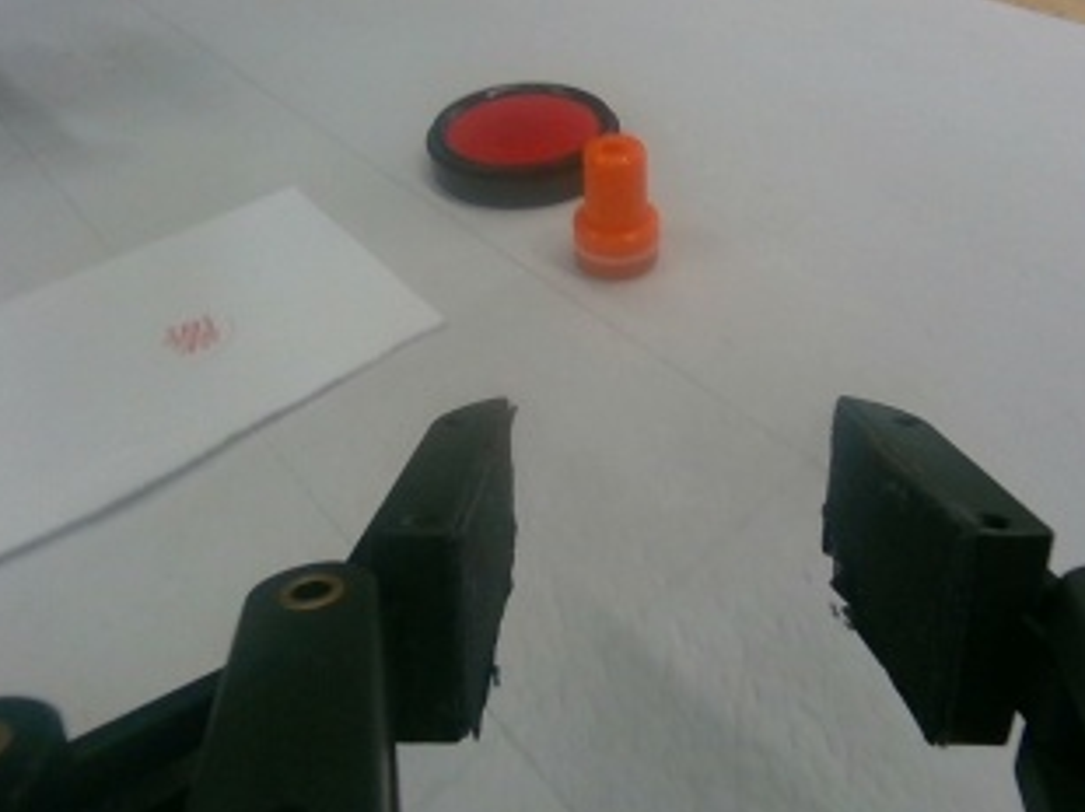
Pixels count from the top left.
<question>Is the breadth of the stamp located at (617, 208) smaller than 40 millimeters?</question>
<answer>Yes</answer>
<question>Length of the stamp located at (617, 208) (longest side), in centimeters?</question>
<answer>4.0 centimeters</answer>
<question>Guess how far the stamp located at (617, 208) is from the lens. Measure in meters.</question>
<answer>0.217 meters</answer>
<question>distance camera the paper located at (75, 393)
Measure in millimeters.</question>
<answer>206 millimeters</answer>
